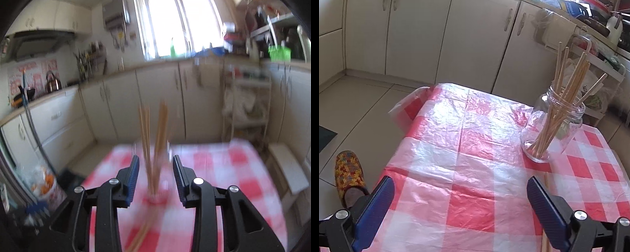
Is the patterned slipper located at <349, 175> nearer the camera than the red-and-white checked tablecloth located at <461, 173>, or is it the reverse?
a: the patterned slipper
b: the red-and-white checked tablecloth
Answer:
b: the red-and-white checked tablecloth
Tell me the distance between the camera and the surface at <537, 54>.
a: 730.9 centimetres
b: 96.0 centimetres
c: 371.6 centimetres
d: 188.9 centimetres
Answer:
b: 96.0 centimetres
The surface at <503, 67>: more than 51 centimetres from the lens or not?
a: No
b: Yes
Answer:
b: Yes
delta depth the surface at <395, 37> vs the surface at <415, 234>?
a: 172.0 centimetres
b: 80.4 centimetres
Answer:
b: 80.4 centimetres
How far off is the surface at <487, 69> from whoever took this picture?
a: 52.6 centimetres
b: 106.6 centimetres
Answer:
b: 106.6 centimetres
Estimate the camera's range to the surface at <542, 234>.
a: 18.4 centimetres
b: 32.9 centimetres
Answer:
a: 18.4 centimetres
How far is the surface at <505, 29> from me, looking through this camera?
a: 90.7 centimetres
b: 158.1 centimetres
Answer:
a: 90.7 centimetres
